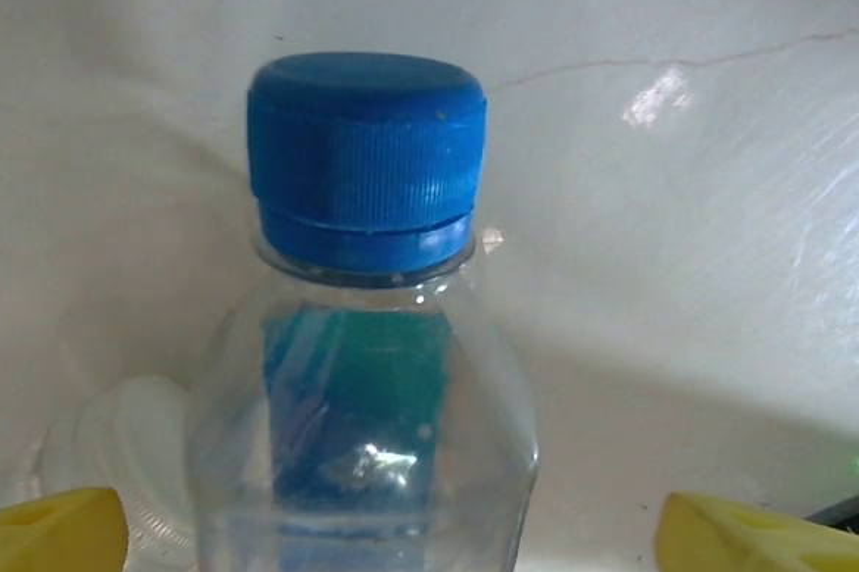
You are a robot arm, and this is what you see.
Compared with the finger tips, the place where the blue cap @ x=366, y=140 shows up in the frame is higher.
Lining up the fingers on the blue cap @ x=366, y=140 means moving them 0.003 metres to the left and 0.061 metres up.
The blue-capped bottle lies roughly 0.057 metres from the fingertips.
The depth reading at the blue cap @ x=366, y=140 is 0.061 metres.
